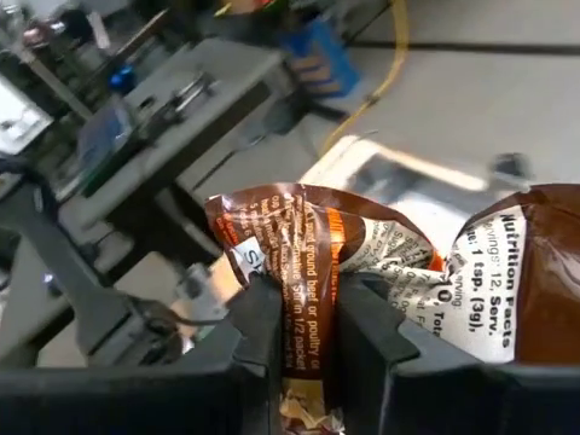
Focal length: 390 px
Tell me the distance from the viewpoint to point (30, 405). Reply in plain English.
I'd say 0.03 m.
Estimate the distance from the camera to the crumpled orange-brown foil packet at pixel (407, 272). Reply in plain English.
About 0.11 m from the camera.
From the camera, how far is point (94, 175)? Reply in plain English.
About 0.70 m.
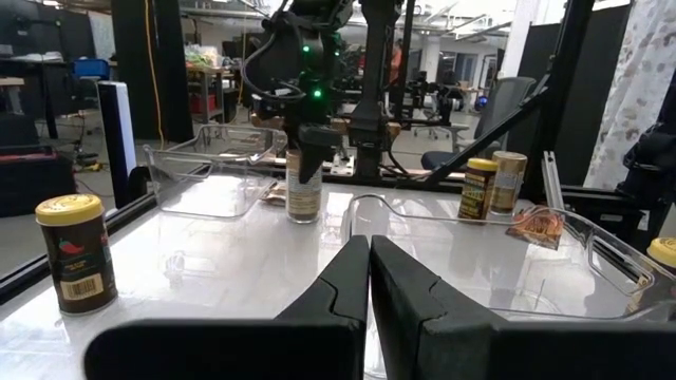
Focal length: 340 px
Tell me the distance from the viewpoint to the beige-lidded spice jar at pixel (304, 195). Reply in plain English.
I'd say 0.53 m.
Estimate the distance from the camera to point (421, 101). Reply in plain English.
About 2.22 m from the camera.
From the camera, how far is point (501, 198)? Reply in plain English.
About 0.62 m.
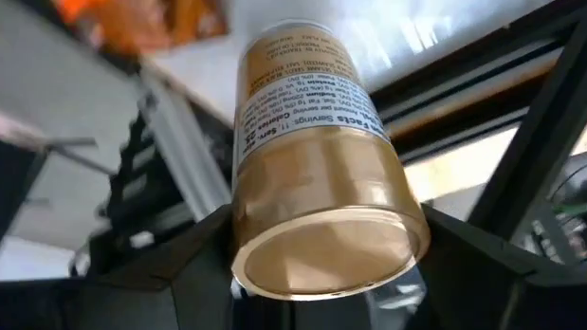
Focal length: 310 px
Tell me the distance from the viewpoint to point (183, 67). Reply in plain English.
I'd say 0.20 m.
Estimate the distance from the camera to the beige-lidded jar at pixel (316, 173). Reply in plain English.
About 0.09 m from the camera.
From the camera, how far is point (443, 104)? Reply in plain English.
About 0.20 m.
